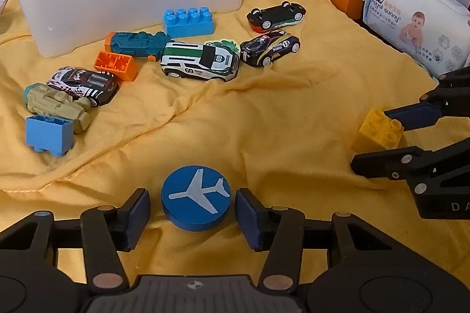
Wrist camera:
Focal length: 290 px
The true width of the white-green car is 26 mm.
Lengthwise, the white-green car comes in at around 60 mm.
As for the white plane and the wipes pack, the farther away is the wipes pack.
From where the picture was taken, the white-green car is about 211 mm away.
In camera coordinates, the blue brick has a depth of 265 mm.
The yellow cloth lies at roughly 185 mm from the camera.
